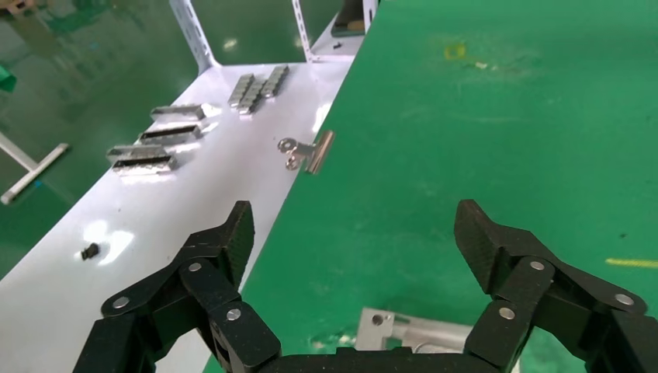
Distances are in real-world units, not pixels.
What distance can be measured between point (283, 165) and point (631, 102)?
18.29 inches

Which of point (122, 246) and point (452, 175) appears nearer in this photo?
point (452, 175)

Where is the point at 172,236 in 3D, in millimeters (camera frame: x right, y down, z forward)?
(-239, 70, 511)

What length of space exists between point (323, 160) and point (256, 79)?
0.471 meters

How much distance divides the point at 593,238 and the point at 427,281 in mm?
147

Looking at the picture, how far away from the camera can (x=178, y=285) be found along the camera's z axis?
0.108m

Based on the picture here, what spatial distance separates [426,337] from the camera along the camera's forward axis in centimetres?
22.7

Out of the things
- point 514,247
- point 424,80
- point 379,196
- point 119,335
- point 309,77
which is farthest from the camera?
point 309,77

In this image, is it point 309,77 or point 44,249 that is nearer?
point 44,249

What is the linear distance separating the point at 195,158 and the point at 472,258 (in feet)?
1.901

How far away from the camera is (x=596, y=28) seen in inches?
19.39

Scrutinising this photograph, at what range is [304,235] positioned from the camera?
0.324 m

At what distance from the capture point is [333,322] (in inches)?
10.37

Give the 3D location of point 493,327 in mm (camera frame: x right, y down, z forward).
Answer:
(40, 34, 83)

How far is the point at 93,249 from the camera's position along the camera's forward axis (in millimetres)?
519

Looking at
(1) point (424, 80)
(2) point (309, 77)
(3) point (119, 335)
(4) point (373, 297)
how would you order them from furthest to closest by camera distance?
(2) point (309, 77)
(1) point (424, 80)
(4) point (373, 297)
(3) point (119, 335)

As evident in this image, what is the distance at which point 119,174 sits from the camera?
63.4 cm

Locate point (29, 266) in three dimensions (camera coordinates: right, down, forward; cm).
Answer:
(-47.6, 12.0, 53.0)

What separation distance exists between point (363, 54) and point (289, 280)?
405 millimetres

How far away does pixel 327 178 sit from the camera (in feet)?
1.220

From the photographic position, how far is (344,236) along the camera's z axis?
12.49 inches

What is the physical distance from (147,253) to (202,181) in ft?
0.478

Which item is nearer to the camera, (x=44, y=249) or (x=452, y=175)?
(x=452, y=175)
